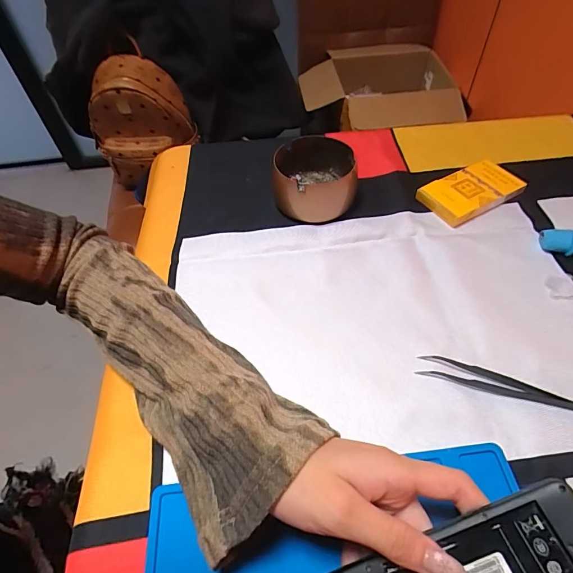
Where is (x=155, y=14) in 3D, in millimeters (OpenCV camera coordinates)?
(-236, -492, 691)

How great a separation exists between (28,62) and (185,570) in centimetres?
181.7

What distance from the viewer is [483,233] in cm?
37.5

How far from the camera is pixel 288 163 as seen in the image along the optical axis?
0.435 metres

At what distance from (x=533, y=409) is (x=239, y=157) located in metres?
0.405

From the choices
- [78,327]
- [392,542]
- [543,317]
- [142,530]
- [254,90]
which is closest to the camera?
[392,542]

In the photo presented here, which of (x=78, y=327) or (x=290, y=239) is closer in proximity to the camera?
(x=290, y=239)

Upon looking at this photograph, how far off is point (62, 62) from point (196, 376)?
986 mm

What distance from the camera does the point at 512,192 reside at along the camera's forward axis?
0.395 metres

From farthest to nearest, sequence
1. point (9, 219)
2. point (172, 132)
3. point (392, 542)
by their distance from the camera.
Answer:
point (172, 132) > point (9, 219) > point (392, 542)

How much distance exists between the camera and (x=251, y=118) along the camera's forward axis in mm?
1012

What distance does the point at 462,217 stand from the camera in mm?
382

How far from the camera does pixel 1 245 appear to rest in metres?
0.256

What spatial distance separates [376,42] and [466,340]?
1.096 meters

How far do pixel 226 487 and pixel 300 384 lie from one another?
97 millimetres

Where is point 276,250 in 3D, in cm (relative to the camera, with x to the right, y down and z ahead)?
(-1.0, -3.5, 37.7)

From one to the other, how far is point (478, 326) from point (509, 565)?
0.173 meters

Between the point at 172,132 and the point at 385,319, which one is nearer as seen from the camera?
the point at 385,319

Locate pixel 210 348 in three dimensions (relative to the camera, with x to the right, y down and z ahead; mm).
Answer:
(-50, 41, 255)

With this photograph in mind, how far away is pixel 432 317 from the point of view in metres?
0.318

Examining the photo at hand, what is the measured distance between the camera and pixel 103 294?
0.940 feet

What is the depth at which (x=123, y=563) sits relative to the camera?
0.741ft

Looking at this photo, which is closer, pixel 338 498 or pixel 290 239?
pixel 338 498
